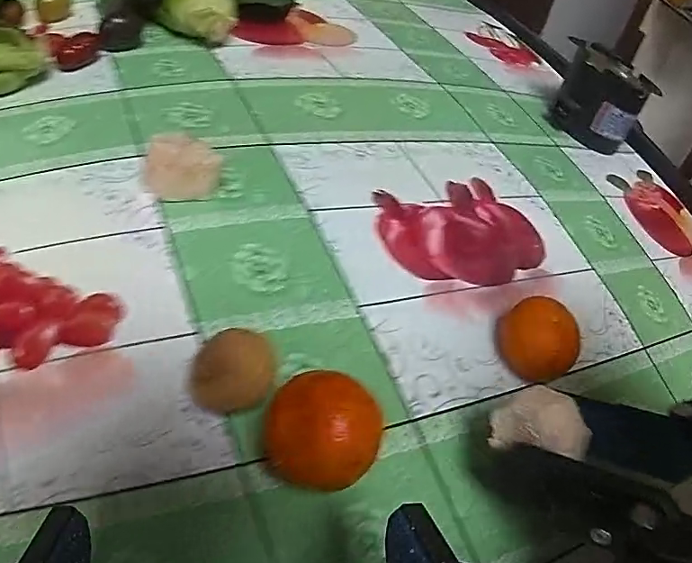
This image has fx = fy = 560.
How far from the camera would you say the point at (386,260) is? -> About 21.9cm from the camera.
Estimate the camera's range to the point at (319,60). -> Close to 32.1cm.
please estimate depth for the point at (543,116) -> Approximately 36.0cm.
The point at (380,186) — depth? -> Close to 25.0cm.
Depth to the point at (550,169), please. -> Approximately 31.0cm.
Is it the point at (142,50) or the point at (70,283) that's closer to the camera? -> The point at (70,283) is closer.
